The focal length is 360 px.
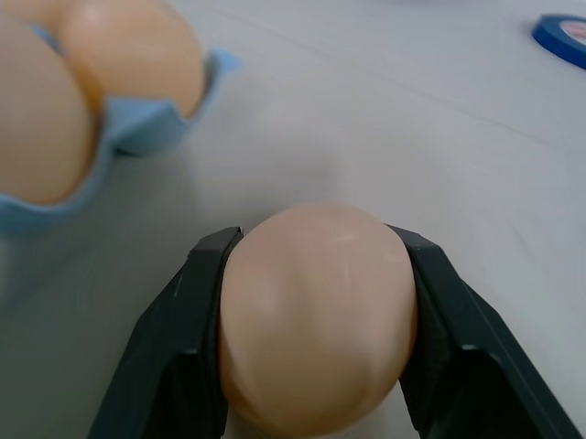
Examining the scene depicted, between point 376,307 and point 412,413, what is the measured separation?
2.5 centimetres

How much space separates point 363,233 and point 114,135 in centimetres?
6.5

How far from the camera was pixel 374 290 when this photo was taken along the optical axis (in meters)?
0.064

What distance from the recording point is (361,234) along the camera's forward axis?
7.1 cm

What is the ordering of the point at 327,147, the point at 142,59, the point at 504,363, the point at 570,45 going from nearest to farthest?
the point at 504,363 < the point at 142,59 < the point at 327,147 < the point at 570,45

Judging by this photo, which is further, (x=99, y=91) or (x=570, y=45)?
(x=570, y=45)

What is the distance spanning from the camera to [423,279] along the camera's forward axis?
69 mm

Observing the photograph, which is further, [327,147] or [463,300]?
[327,147]

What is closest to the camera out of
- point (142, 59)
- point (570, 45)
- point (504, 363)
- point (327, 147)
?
point (504, 363)

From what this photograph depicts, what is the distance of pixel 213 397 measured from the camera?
0.200 feet

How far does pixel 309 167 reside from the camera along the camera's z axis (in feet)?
0.448

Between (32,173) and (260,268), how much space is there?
5.3 cm

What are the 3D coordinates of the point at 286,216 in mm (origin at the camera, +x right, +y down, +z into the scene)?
(0, 0, 75)

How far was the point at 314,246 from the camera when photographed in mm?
67

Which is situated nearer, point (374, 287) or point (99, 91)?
point (374, 287)

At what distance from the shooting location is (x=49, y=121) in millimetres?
77

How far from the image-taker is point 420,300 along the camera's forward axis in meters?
0.067

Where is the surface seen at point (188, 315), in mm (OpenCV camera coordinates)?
(-17, 16, 60)

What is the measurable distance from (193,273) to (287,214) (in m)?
0.022

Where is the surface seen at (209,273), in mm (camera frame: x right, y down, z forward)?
(-15, 11, 69)

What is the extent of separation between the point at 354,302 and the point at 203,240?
37 millimetres

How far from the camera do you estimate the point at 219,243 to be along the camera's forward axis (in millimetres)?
79
